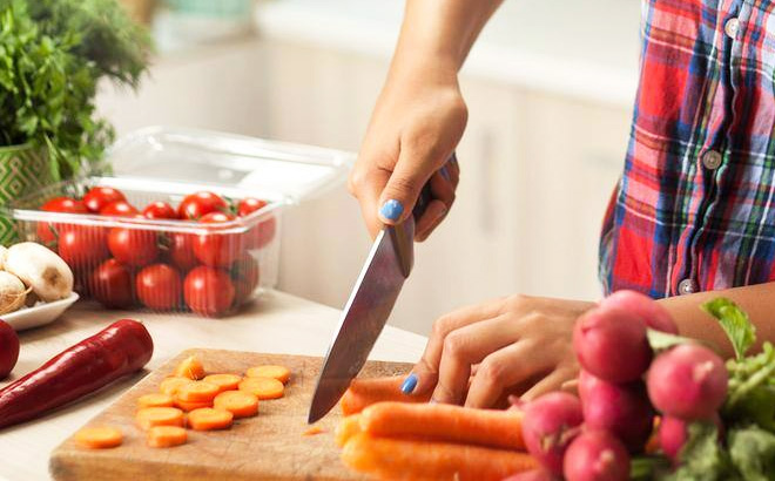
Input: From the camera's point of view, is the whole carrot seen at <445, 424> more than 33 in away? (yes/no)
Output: Yes
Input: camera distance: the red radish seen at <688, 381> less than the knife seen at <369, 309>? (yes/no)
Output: Yes
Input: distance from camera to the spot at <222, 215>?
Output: It's roughly 177.3 cm from the lens.
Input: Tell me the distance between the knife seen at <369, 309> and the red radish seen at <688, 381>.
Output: roughly 43.8 cm
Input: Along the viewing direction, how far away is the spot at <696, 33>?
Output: 163.2 cm, roughly.
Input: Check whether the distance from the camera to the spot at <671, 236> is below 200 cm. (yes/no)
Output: Yes
